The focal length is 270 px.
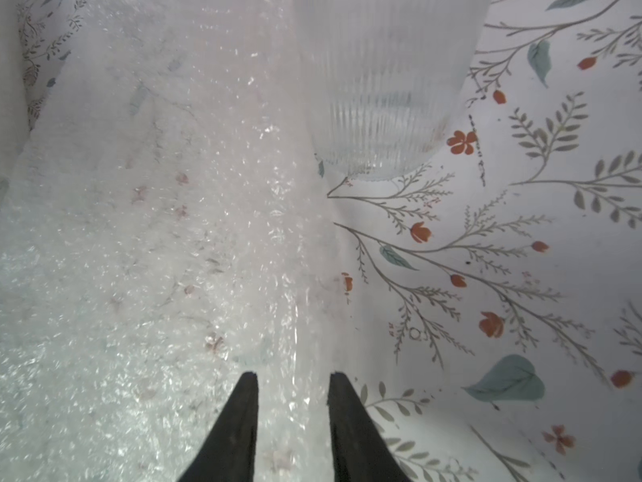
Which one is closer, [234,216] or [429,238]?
[429,238]

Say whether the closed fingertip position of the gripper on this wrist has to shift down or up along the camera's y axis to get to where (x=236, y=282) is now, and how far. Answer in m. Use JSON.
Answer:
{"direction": "up", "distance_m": 0.023}

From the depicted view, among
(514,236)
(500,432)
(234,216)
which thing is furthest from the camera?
(234,216)

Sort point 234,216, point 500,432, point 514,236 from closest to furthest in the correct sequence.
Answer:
1. point 500,432
2. point 514,236
3. point 234,216

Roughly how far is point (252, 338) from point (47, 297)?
180 mm

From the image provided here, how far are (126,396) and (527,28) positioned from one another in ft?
1.152

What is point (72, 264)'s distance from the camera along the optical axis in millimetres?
199

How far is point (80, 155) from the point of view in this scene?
0.748 ft

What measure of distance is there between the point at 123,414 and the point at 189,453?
0.053m

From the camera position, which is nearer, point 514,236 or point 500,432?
point 500,432

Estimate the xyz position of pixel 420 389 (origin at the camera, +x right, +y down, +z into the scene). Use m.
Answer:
(0.051, 0.072, 0.148)

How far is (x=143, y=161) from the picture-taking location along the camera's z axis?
0.704ft

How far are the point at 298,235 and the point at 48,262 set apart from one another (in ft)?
0.709

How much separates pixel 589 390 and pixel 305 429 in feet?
0.449

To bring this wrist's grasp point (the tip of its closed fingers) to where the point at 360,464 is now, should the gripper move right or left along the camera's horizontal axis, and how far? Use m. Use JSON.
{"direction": "right", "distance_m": 0.018}

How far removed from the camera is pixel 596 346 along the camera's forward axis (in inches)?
5.67

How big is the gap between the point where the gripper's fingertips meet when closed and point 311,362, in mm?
64

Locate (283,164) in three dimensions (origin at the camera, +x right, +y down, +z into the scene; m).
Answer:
(-0.028, -0.052, 0.194)

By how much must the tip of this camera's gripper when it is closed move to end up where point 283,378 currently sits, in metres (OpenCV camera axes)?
(-0.013, 0.026, 0.062)

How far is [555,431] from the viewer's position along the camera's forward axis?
137 mm

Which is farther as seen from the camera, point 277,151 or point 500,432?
point 277,151

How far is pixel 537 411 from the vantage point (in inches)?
5.52

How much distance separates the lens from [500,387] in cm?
14.4

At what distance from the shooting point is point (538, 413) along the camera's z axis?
0.140 meters

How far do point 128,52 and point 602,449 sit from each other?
1.420 feet

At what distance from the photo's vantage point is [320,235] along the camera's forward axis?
0.177 m

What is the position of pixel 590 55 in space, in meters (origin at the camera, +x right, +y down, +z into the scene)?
(0.164, -0.106, 0.182)
